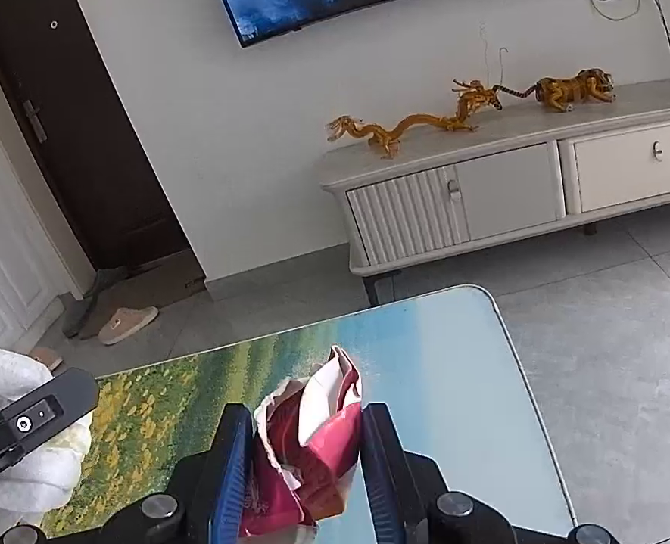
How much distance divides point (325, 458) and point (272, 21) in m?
1.313

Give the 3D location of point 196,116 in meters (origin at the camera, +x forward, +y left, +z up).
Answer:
(1.396, 0.437, 0.507)

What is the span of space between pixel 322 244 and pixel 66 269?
1.530m

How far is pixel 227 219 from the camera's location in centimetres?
158.4

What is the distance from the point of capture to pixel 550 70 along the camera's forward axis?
1.237 meters

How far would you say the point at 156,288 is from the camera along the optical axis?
2.049 metres

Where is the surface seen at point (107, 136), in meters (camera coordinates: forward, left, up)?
(2.043, 1.107, 0.686)

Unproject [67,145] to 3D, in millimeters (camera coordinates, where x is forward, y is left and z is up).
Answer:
(2079, 1379, 682)

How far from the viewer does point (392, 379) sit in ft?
1.398

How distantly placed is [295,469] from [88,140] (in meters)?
2.414

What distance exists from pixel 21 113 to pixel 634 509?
289.0cm

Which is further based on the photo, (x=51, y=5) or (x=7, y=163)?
(x=7, y=163)

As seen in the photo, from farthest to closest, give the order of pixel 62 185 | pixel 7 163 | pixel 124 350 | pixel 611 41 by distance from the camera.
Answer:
pixel 62 185 > pixel 7 163 > pixel 124 350 > pixel 611 41

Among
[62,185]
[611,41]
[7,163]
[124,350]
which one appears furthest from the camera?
[62,185]

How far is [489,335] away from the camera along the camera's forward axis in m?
0.431

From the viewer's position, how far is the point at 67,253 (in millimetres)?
2246

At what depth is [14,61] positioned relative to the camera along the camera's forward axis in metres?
1.852

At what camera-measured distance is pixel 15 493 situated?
12.2 centimetres

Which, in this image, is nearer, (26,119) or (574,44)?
(574,44)

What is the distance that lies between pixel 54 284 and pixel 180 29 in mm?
1676

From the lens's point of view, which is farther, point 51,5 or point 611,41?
point 51,5

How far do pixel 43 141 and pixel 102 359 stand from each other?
1.311m

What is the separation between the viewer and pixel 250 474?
10.4cm
